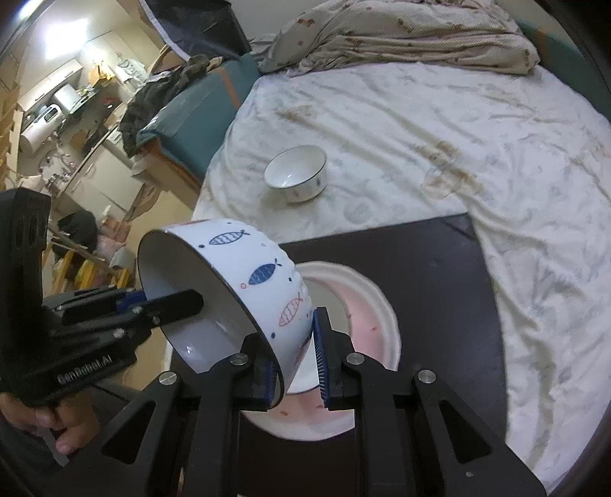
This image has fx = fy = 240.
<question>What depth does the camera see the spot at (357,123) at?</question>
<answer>439 millimetres</answer>
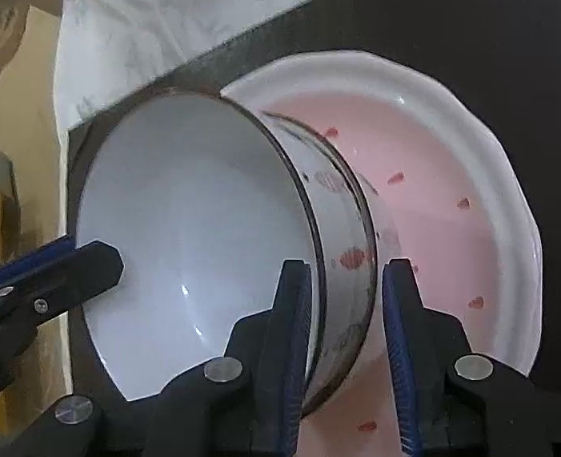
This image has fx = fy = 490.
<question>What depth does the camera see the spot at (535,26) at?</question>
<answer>187 millimetres</answer>
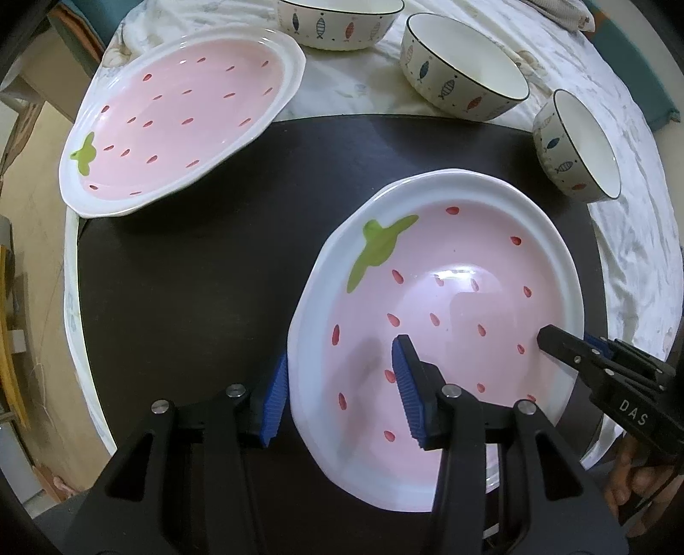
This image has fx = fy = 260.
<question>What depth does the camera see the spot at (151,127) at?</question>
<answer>137 millimetres</answer>
